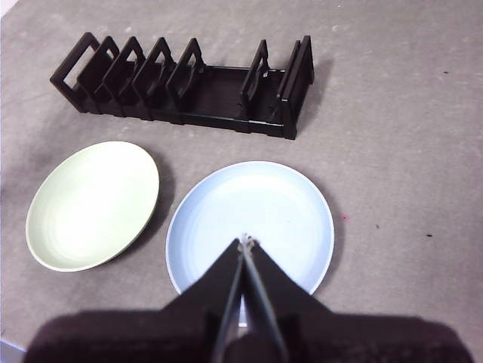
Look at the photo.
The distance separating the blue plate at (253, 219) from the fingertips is 29.9 cm.
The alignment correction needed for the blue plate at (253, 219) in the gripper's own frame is 0.8 cm right and 13.0 cm down.
